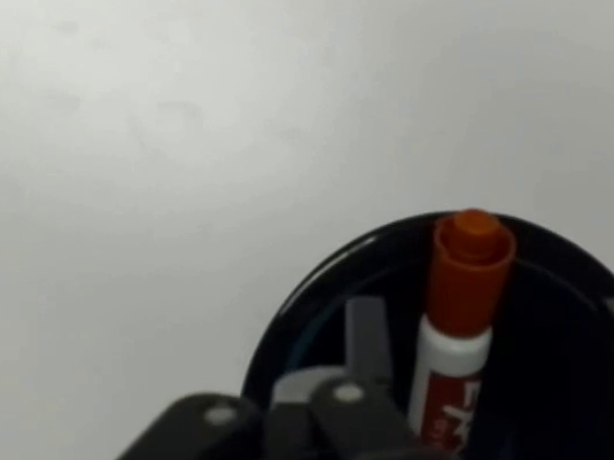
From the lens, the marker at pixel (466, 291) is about 17.8 centimetres away.
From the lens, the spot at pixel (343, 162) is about 28.6 centimetres away.
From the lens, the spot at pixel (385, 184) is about 28.6 centimetres away.
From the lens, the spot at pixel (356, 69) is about 29.2 centimetres away.
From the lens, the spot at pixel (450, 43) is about 29.6 centimetres away.
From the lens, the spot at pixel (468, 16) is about 29.8 centimetres away.
